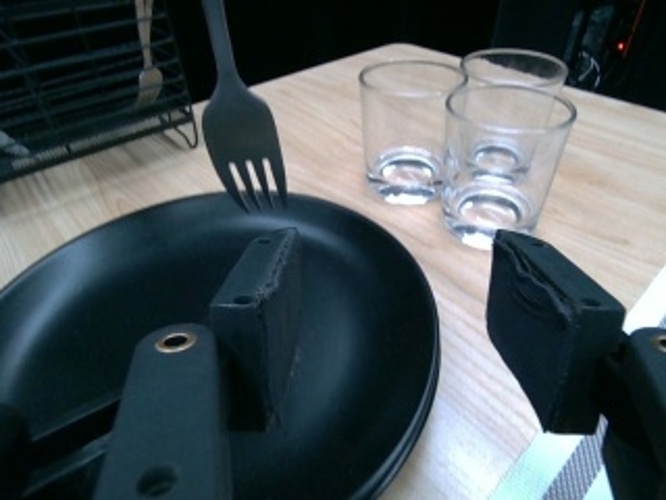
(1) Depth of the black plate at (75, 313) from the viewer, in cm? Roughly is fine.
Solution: About 23 centimeters.
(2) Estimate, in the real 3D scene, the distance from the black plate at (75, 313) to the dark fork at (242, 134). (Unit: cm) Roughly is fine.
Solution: About 15 centimeters.
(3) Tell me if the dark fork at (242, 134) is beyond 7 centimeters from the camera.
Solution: Yes.
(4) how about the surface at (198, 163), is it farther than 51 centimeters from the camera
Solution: No.
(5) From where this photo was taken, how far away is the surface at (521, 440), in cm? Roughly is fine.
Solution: About 19 centimeters.
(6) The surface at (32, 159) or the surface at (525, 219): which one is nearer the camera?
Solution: The surface at (525, 219).
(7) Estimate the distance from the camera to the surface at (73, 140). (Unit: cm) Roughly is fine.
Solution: About 37 centimeters.
